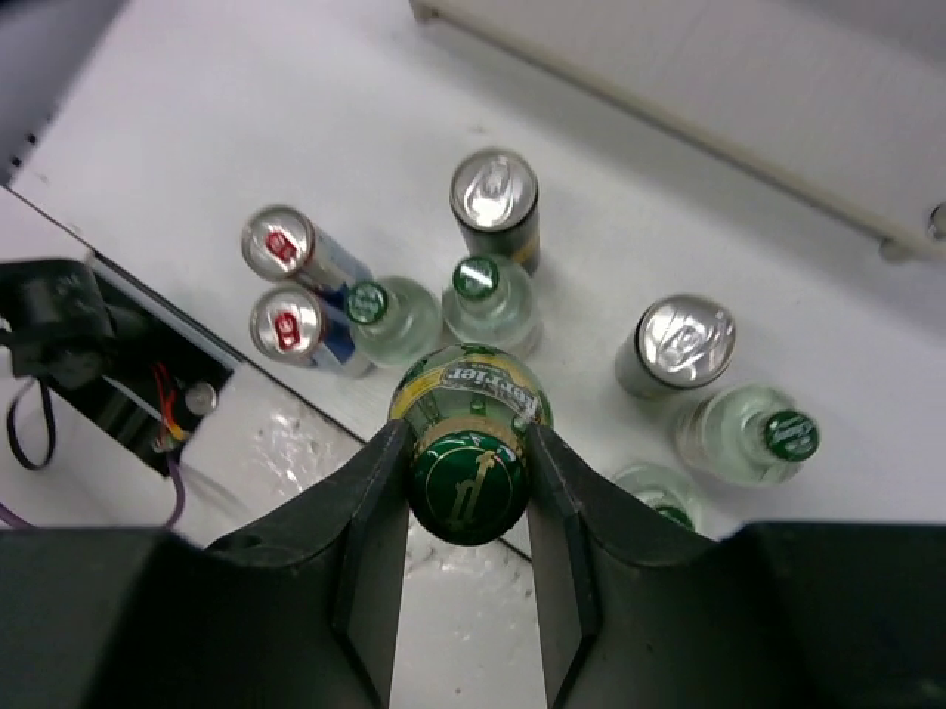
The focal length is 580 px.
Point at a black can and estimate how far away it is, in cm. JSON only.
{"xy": [494, 185], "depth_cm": 36.3}
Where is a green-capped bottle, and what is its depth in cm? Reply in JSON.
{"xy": [467, 399], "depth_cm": 14.9}
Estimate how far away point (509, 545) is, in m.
0.47
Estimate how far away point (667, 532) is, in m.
0.08
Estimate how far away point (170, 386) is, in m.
0.53
